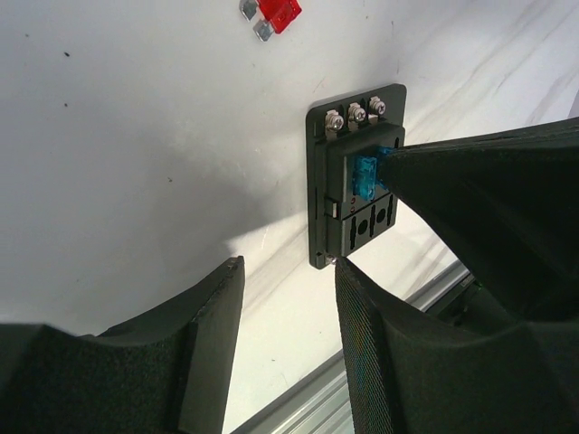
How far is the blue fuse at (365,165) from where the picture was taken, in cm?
15.1 centimetres
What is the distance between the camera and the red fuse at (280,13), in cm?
12.1 centimetres
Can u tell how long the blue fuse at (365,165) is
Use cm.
1.8 centimetres
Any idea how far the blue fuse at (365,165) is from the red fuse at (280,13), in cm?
6.7 centimetres
